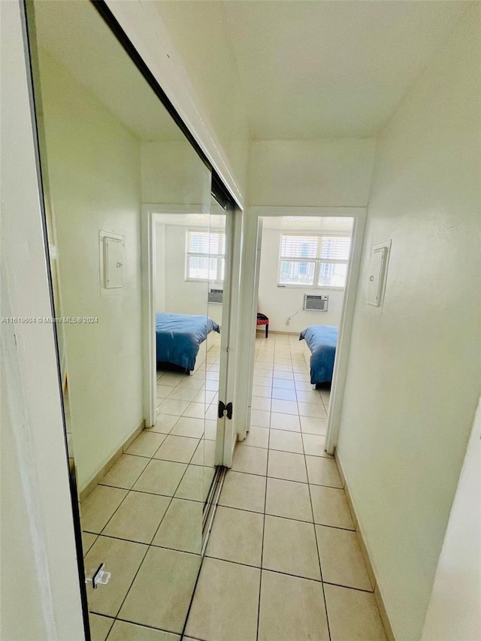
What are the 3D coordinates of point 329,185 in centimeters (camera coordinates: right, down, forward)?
(70, -107, 201)

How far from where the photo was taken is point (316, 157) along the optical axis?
2002 millimetres

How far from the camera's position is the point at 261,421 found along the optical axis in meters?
2.76

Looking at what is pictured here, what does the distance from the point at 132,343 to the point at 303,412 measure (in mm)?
2495

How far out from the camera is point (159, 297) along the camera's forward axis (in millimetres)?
1219

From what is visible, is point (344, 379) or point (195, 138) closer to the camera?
point (195, 138)

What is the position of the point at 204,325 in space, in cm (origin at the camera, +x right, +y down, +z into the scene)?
(-25, 3, 175)

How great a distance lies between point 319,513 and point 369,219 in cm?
215

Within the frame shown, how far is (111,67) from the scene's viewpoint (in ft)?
2.04

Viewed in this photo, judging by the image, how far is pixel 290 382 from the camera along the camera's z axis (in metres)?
3.80

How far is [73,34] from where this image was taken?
494 millimetres

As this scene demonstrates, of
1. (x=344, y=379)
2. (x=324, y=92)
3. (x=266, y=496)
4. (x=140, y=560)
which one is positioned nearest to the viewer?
(x=140, y=560)

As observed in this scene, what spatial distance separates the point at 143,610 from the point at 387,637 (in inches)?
43.3

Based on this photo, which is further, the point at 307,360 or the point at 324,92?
the point at 307,360

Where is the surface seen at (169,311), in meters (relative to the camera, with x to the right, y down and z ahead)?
(-0.39, -0.05, 1.39)

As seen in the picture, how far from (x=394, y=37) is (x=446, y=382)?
59.2 inches

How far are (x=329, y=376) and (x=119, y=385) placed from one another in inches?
119

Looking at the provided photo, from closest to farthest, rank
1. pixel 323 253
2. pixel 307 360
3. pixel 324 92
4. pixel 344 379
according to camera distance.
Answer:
pixel 324 92
pixel 344 379
pixel 307 360
pixel 323 253

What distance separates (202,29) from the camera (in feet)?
2.77

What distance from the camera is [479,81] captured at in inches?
34.8

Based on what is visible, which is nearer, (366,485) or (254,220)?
(366,485)

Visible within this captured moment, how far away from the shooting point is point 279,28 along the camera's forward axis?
1121mm

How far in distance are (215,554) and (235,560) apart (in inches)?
4.7
